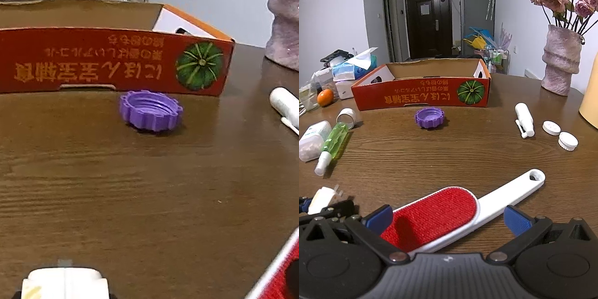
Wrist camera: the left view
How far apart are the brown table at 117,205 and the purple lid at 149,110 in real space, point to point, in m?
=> The distance is about 0.12 m.
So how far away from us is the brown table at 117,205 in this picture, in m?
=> That's 0.24 m.
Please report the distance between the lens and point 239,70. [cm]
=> 57 cm from the camera.
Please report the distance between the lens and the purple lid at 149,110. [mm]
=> Somewhere near 330 mm.
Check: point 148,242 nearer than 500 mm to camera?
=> yes
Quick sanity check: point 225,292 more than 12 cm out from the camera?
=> yes
